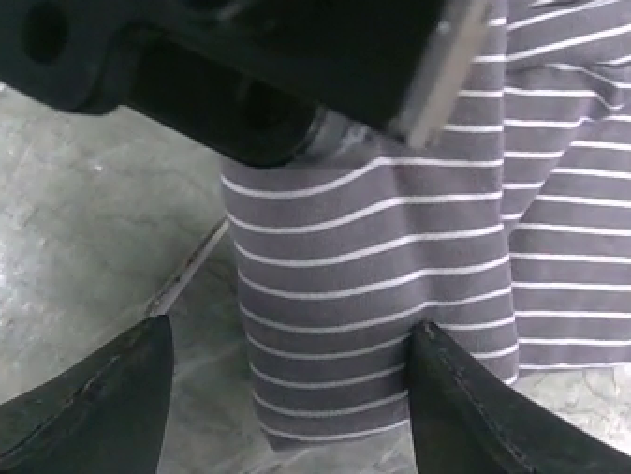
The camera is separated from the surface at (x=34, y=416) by 9.3 cm.
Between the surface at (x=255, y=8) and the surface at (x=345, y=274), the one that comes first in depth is the surface at (x=255, y=8).
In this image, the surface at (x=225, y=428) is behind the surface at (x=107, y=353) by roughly 3.7 cm.
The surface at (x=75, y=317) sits 15.0 cm from the camera.
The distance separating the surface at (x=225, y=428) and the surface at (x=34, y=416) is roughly 7.0 cm.
